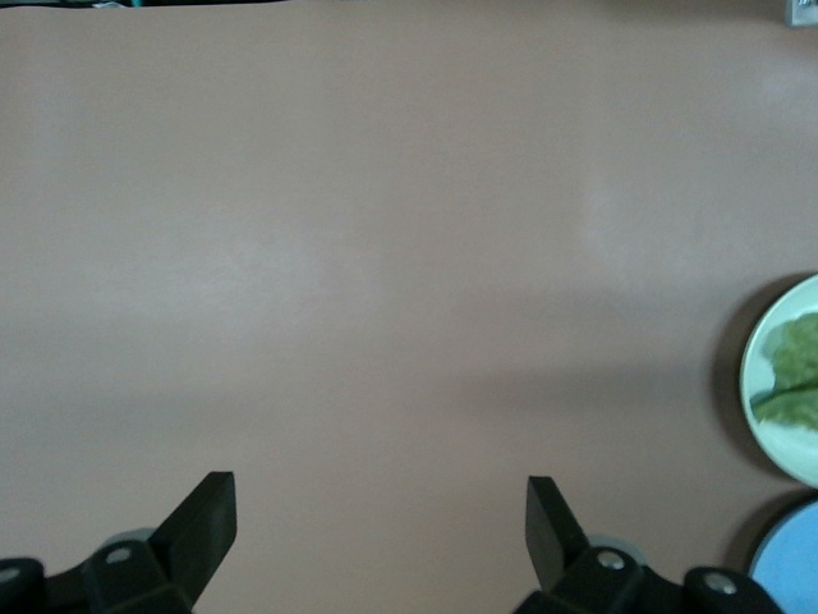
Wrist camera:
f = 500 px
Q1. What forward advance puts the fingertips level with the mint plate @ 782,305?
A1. 27.9cm

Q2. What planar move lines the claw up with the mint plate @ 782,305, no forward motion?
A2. 34.0cm to the right, 4.5cm up

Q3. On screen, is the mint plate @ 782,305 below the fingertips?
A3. no

